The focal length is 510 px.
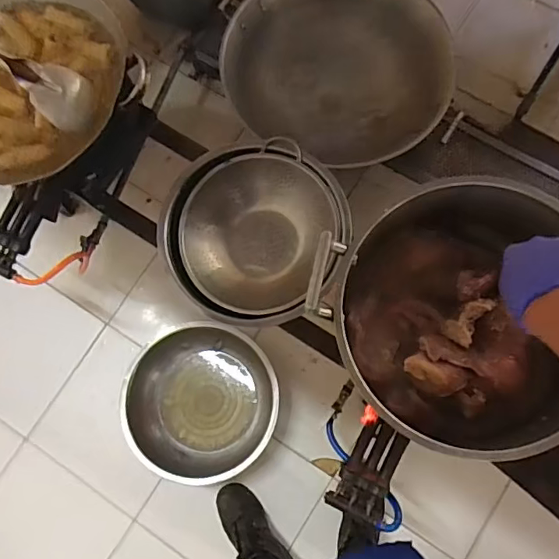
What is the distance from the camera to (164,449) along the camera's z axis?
1325mm

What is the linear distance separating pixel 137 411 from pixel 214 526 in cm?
36.1

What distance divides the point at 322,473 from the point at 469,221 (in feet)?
2.540

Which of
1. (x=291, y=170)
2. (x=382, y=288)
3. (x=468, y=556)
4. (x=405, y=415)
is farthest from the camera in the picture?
(x=468, y=556)

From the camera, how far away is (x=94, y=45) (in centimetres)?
109.3

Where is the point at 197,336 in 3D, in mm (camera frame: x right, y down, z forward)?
(-223, 157, 1385)

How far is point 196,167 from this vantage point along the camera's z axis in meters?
1.117

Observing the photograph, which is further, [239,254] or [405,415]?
[239,254]

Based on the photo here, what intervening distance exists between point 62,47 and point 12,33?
0.371 feet

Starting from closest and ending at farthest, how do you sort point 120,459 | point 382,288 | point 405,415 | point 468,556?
point 405,415 < point 382,288 < point 468,556 < point 120,459

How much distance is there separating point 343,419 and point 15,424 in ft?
2.968

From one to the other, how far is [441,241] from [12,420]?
4.076 ft

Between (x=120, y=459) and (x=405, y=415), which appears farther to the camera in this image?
(x=120, y=459)

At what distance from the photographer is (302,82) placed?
1485mm

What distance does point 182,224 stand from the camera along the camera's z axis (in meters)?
1.111

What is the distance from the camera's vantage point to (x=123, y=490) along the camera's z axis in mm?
1367

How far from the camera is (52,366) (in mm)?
1441

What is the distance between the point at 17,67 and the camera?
1023 millimetres

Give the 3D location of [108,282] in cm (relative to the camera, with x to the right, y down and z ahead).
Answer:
(-48.3, 1.1, 145.5)

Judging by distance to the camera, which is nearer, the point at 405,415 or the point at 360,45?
the point at 405,415

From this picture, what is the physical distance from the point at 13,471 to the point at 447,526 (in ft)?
3.845

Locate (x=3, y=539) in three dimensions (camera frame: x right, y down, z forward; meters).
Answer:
(-0.737, 0.697, 1.343)

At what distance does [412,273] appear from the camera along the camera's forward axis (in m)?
0.894
